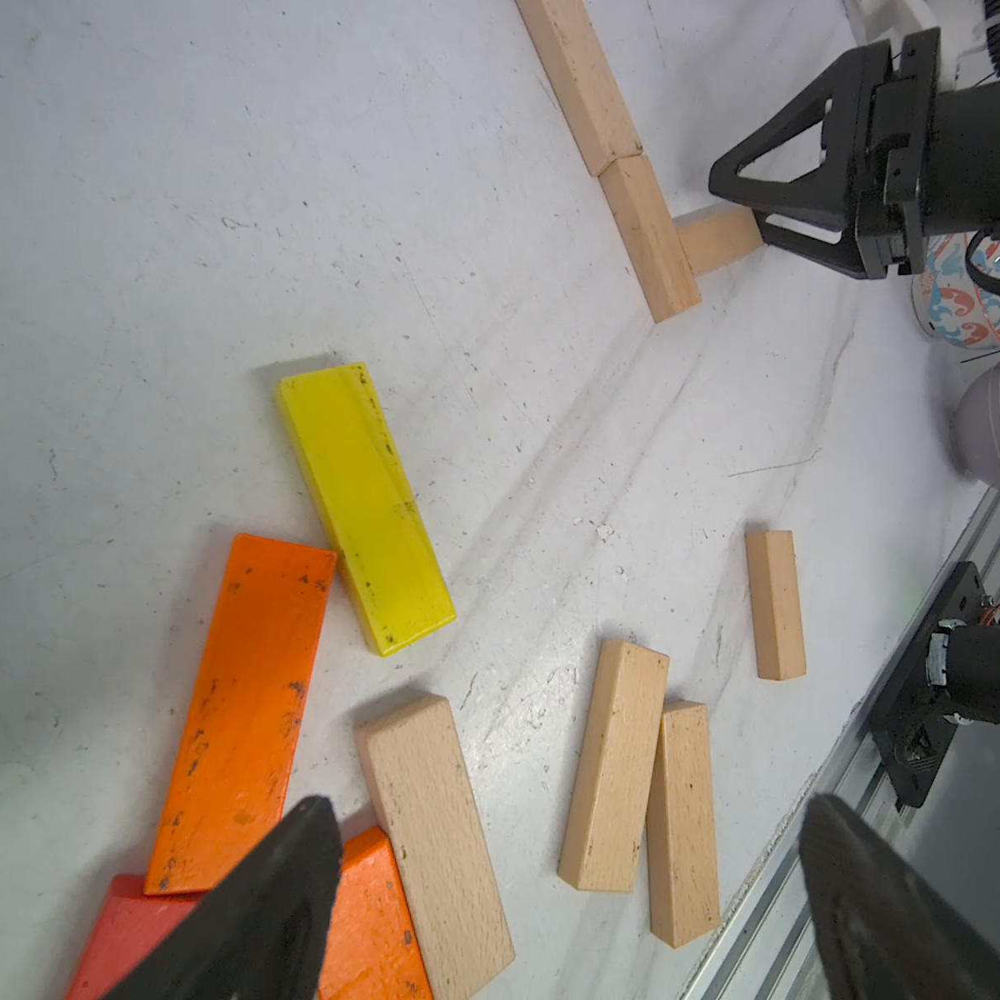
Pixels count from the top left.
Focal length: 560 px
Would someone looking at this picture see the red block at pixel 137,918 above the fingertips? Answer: No.
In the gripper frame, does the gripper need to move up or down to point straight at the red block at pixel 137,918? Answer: For pointing at the red block at pixel 137,918, the required vertical shift in the gripper's frame is down.
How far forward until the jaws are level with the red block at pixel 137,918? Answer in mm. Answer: 19 mm from the fingertips.
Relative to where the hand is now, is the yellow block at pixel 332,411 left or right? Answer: That's left.
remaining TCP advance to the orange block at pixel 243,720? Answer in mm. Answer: That'd be 52 mm.
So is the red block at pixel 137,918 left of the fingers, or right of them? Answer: Left!
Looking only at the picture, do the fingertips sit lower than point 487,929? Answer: No.
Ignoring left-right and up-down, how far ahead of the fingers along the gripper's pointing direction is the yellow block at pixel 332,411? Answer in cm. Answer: Approx. 11.2 cm.
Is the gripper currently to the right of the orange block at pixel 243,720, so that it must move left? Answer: yes
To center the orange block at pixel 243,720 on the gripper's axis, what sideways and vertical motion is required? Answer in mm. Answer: Move the gripper 88 mm to the left and 34 mm down.
